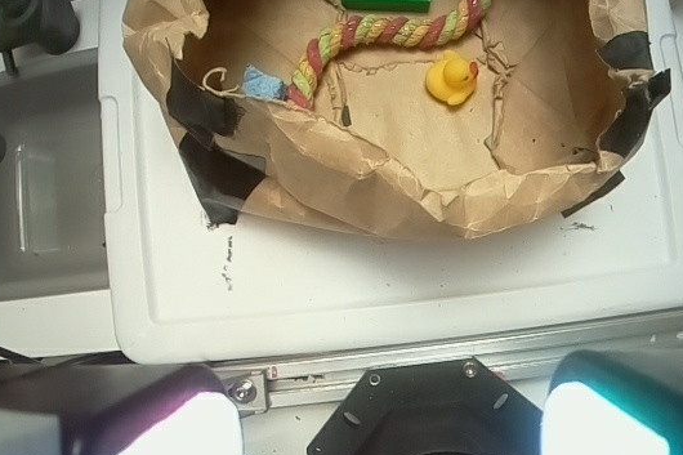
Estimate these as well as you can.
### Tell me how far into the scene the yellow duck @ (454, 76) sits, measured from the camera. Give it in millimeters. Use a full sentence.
The yellow duck @ (454, 76) is at a depth of 274 mm.

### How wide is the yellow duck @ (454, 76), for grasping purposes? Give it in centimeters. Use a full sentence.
In reality, the yellow duck @ (454, 76) is 3.2 cm wide.

